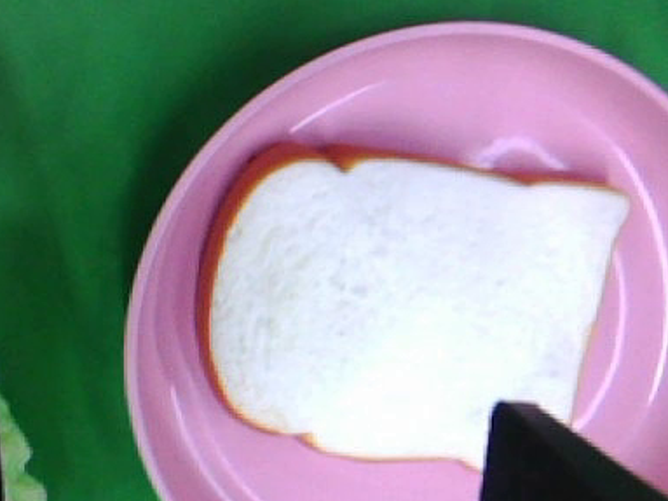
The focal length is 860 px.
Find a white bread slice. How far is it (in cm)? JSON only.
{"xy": [388, 295], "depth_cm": 27.0}
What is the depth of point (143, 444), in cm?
25.9
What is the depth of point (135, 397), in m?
0.257
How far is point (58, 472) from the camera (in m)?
0.289
